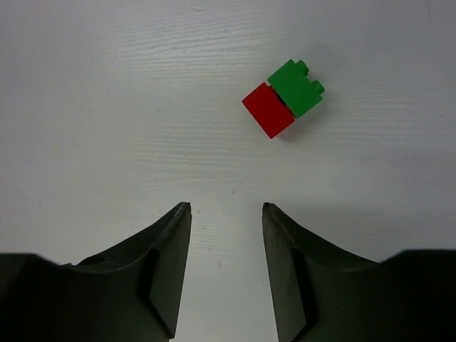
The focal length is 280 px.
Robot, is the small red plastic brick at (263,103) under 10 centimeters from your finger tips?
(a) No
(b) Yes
(b)
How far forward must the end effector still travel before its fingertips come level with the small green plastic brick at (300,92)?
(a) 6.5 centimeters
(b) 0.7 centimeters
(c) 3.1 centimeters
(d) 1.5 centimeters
(a)
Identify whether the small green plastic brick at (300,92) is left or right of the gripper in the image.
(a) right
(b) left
(a)
